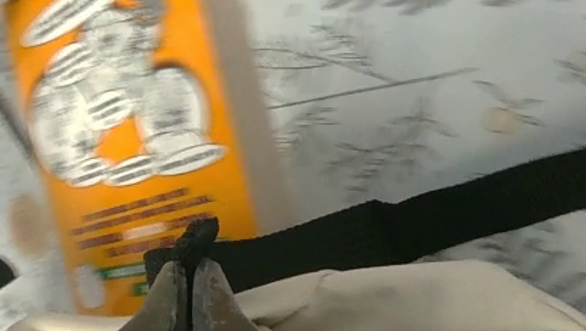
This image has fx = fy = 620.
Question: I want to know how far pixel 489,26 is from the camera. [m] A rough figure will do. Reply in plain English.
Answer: Relative to the camera, pixel 489,26 sits at a depth of 0.21 m.

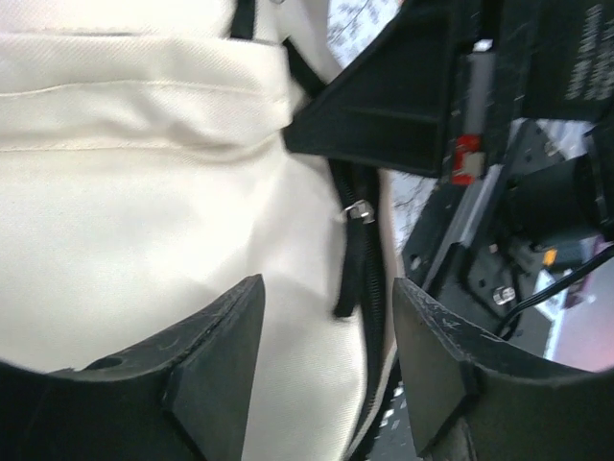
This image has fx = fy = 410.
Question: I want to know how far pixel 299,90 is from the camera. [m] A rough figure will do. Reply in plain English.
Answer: Relative to the camera, pixel 299,90 sits at a depth of 0.19 m.

